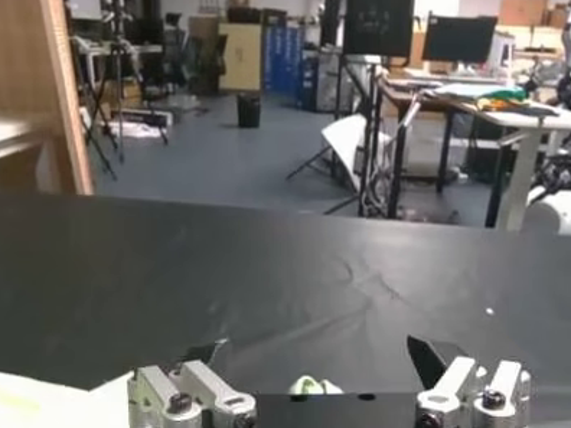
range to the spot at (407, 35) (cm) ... 204
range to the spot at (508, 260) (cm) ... 51
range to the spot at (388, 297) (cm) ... 43
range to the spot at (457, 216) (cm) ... 295
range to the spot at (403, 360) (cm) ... 34
